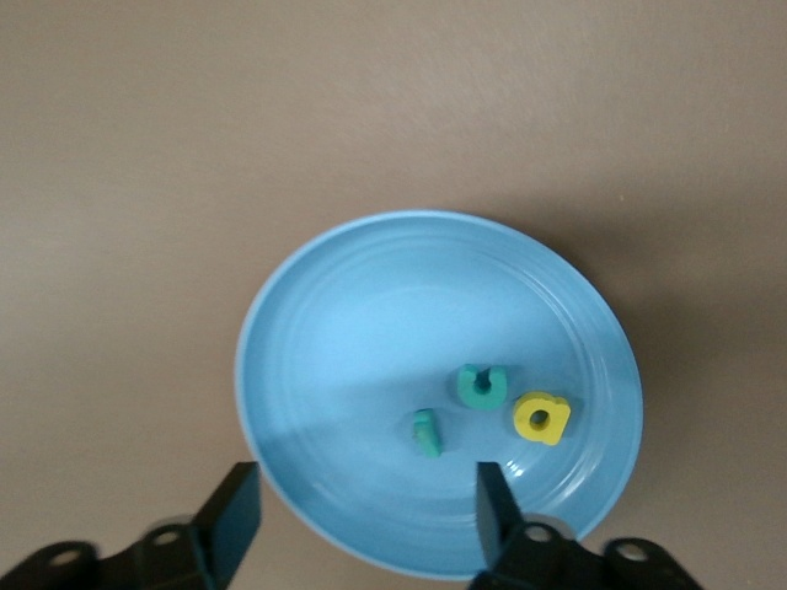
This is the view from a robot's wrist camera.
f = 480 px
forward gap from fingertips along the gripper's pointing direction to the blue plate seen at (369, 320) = 8.4 cm
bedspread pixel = No bedspread in this image
